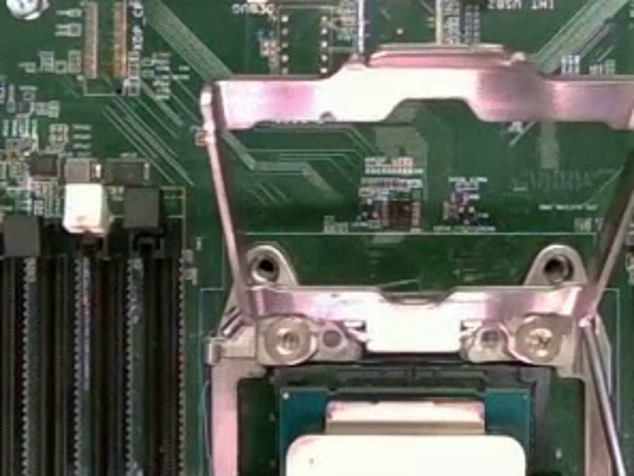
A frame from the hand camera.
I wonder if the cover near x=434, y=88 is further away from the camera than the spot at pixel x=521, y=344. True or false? False.
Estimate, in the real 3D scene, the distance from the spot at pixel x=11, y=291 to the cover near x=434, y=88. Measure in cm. 9.6
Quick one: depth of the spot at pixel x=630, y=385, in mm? 161
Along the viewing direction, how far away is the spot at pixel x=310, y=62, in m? 0.161
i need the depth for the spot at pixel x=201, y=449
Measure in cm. 16.6
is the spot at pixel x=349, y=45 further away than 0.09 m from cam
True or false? True.
